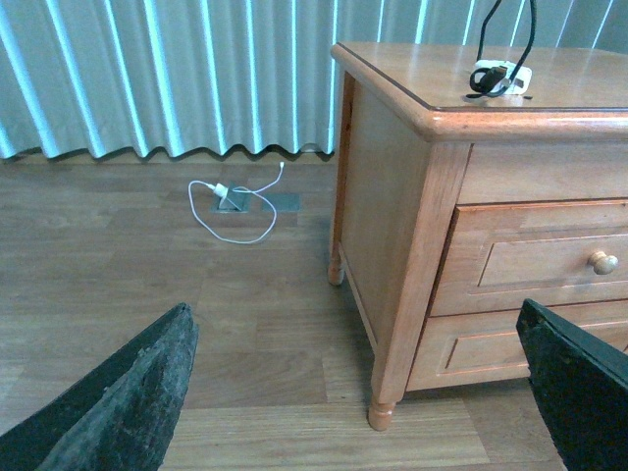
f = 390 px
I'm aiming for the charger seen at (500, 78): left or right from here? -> Hmm, right.
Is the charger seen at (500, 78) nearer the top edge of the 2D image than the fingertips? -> Yes.
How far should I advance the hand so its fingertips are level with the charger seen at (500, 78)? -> Approximately 0.288 meters.
